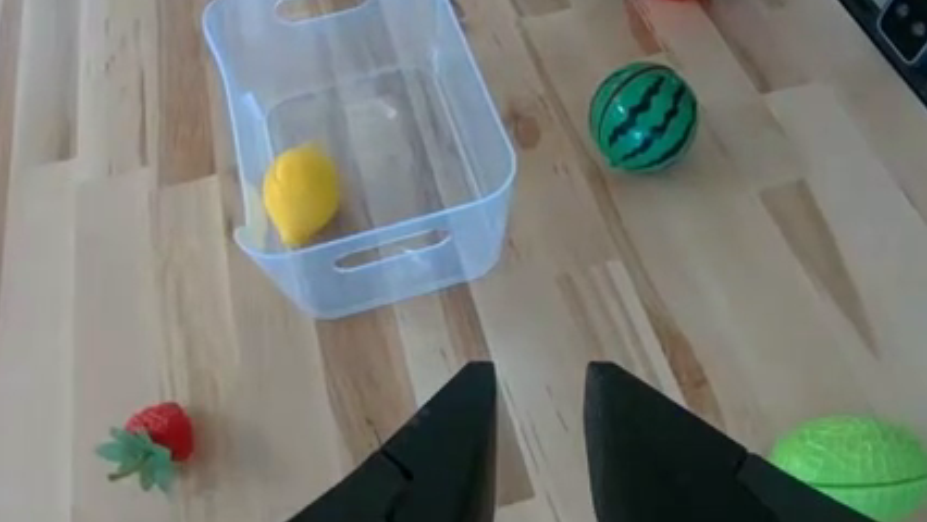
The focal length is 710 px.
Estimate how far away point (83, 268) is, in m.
0.418
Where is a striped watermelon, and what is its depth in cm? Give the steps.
Position in the image: (645, 103)
Opposite edges: (644, 64), (644, 170)
Apparent span = 170 − 64 = 106 px
Real span ≈ 6.0 cm
Distance from the camera = focal length × real span / apparent span = 710 × 6.0 / 106 = 40.2 cm
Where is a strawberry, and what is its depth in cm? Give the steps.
Position in the image: (151, 444)
Opposite edges: (130, 419), (171, 481)
Apparent span = √((171 − 130)² + (481 − 419)²) = 74 px
Real span ≈ 3.7 cm
Distance from the camera = focal length × real span / apparent span = 710 × 3.7 / 74 = 35.5 cm
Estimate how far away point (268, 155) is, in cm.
45.2
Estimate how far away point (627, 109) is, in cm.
39.8
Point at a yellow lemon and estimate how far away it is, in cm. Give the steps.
Position in the image: (297, 192)
Opposite edges: (283, 155), (320, 228)
Apparent span = √((320 − 283)² + (228 − 155)²) = 82 px
Real span ≈ 4.6 cm
Distance from the camera = focal length × real span / apparent span = 710 × 4.6 / 82 = 39.8 cm
